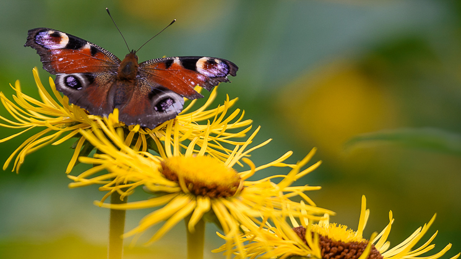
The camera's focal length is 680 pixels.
[request] Determine the length of the butterfly at (125, 78).
(A) 0.090 meters
(B) 0.053 meters
[reply] (B)
